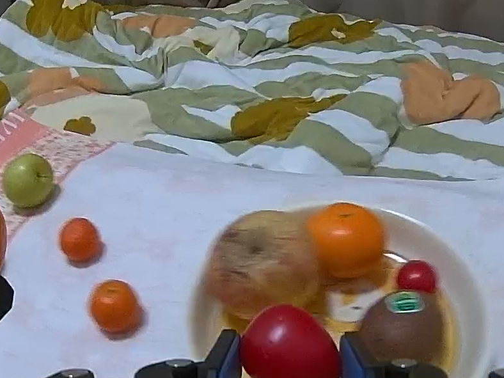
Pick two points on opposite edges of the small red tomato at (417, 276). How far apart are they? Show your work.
Physical size ≈ 2.8 cm
Edge pixels: (397, 274), (437, 279)
Size in pixels = √((437 - 397)² + (279 - 274)²) = 40 px
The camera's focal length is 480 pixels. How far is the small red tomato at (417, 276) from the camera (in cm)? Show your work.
Distance = focal length · physical size / size in pixels = 480 · 2.8 / 40 = 33.6 cm
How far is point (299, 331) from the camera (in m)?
0.138
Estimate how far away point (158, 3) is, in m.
1.423
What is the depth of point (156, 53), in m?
1.049
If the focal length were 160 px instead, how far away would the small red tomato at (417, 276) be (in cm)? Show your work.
Distance = focal length · physical size / size in pixels = 160 · 2.8 / 40 = 11.2 cm
